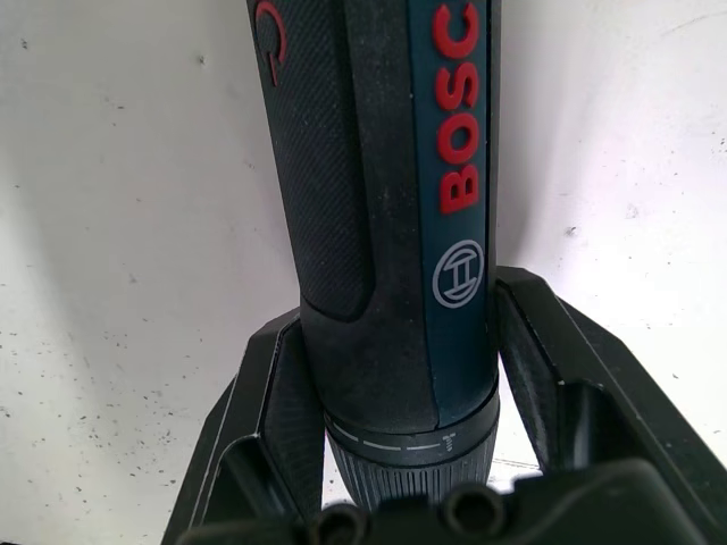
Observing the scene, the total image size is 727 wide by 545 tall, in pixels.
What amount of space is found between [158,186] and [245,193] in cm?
2.0

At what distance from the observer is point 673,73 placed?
0.285 ft

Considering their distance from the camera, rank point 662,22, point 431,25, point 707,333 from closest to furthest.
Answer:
point 431,25 → point 662,22 → point 707,333

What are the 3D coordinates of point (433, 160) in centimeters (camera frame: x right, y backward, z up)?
(0.9, -6.1, 1.5)

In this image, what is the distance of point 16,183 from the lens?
103 mm

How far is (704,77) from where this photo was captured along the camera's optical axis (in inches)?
3.43

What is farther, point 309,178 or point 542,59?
point 542,59

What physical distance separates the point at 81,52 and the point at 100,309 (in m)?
0.064

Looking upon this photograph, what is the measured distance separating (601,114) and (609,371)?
0.057m

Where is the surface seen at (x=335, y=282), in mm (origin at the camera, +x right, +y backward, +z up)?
(-5, -70, -2)

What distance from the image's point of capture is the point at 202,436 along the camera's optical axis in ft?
0.217

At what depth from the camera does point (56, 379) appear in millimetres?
134

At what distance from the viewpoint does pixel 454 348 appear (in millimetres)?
74

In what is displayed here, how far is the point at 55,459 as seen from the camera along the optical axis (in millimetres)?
152

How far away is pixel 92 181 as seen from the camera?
99 millimetres

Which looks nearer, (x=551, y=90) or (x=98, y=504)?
(x=551, y=90)

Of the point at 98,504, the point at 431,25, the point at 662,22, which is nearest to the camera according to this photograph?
the point at 431,25

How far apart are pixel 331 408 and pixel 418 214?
43mm

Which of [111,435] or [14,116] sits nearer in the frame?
[14,116]

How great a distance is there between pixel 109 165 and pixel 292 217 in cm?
5.3

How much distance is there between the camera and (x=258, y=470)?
6.4 cm

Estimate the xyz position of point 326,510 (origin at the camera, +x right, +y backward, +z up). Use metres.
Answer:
(-0.005, -0.055, -0.030)

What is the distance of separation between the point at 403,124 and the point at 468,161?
12mm
